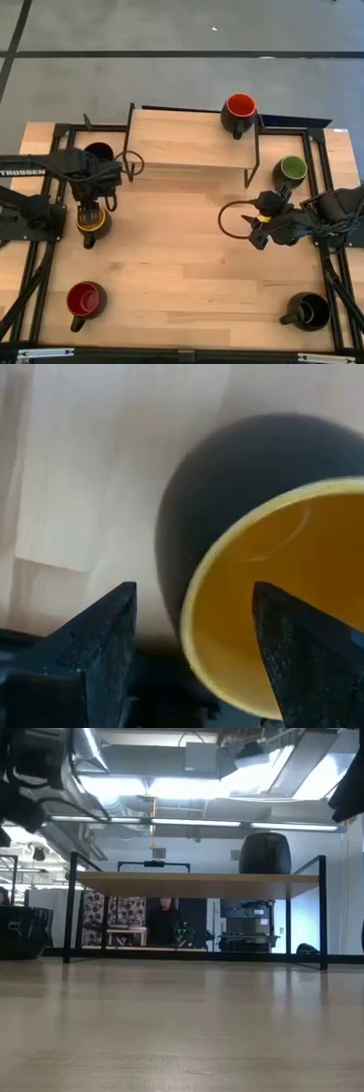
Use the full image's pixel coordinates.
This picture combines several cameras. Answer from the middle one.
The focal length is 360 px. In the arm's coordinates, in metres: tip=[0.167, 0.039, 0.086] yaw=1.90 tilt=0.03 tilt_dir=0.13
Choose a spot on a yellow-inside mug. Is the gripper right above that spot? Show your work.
Yellow-inside mug: at (323, 551)
Going straight down, the gripper lands at: (193, 594)
Gap right in the image ≈ 0.074 m
Gap up in the image ≈ -0.019 m (measured parallel to the ground, though from here the point appears above the landing spot)
Image right, in the arm's axes = (cos(yaw), sin(yaw)) = (cos(1.90), sin(1.90)) = (-0.323, 0.946)
Image up, in the arm's axes = (-sin(yaw), cos(yaw)) = (-0.946, -0.323)
Move = gap right * image right + gap up * image up = 0.074 * (-0.323, 0.946) + (-0.019) * (-0.946, -0.323) = (-0.006, 0.076) m
New position = tip + move = (0.167, 0.039) + (-0.006, 0.076) = (0.161, 0.115) m
Length of the move = sqrt((-0.006)^2 + 0.076^2) = 0.076 m
Lined up (within 0.02 m)? 0.076 >= 0.02, so no
